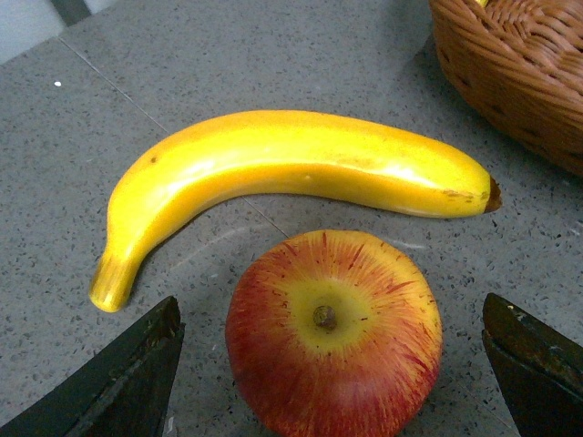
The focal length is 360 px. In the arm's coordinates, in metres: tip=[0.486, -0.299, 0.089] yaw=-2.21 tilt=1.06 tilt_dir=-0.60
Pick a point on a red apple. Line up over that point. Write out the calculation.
Red apple: at (332, 332)
Where the gripper would land: (322, 306)
Gap right in the image ~ 0.003 m
Gap up in the image ~ -0.007 m
Image right, in the arm's axes = (cos(yaw), sin(yaw)) = (cos(-2.21), sin(-2.21)) = (-0.597, -0.803)
Image up, in the arm's axes = (-sin(yaw), cos(yaw)) = (0.803, -0.597)
Move = gap right * image right + gap up * image up = 0.003 * (-0.597, -0.803) + (-0.007) * (0.803, -0.597) = (-0.007, 0.002) m
Goal = tip + move = (0.486, -0.299) + (-0.007, 0.002) = (0.479, -0.297) m
Length of the move = sqrt((-0.007)**2 + 0.002**2) = 0.007 m
Lined up before the move (within 0.02 m)? 0.007 < 0.02, so yes
